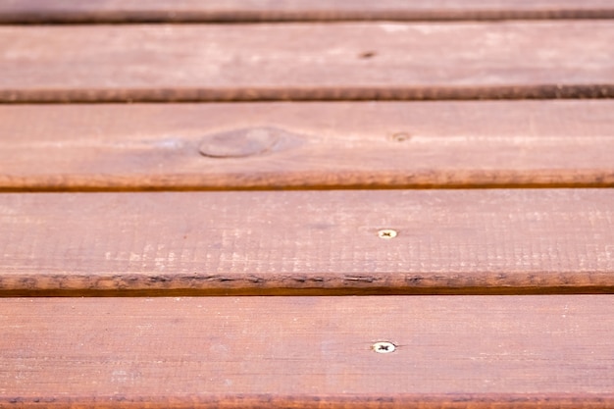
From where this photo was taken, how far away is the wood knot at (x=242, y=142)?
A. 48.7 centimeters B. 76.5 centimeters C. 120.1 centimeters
B. 76.5 centimeters
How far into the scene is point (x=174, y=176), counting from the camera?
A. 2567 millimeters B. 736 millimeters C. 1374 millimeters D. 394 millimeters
B. 736 millimeters
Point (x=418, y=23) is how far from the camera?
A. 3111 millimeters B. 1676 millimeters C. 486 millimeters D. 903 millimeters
D. 903 millimeters
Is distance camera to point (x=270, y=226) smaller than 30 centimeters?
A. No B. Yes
A. No
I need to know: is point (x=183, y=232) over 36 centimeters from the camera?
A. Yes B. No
A. Yes
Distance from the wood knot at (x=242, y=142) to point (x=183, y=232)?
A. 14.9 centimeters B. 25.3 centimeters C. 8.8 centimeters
C. 8.8 centimeters
